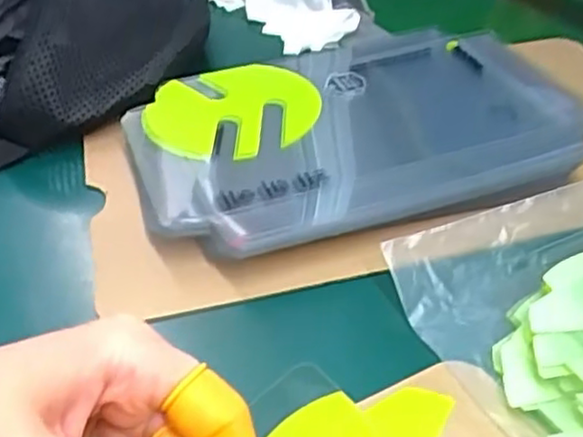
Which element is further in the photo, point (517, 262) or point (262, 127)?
point (262, 127)

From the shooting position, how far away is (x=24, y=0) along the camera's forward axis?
44.7cm

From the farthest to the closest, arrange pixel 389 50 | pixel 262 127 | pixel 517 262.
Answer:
pixel 389 50 → pixel 262 127 → pixel 517 262

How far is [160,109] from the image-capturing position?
420mm

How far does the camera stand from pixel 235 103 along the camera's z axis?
1.353 ft

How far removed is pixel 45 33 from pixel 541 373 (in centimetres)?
35.0

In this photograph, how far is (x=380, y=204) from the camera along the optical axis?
336 mm

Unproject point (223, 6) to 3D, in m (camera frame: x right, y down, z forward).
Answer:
(-0.055, -0.172, 0.584)

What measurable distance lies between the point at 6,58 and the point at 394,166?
10.27 inches

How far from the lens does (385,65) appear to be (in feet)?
1.453

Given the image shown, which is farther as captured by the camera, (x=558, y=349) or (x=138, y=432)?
(x=558, y=349)

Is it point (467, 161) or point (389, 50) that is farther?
point (389, 50)

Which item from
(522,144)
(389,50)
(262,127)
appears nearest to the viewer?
(522,144)

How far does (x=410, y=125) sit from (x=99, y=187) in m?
0.174

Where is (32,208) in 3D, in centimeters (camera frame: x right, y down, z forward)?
(-14.5, -0.6, 39.9)

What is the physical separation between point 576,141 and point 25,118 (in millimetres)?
303

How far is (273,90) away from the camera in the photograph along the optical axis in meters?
0.415

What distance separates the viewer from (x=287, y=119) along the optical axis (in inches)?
15.55

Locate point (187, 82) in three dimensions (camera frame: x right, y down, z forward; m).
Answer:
(-0.064, -0.083, 0.438)

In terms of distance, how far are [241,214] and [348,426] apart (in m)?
0.153

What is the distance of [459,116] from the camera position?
1.299ft

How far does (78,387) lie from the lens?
0.682 ft

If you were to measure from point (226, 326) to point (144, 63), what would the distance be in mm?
191
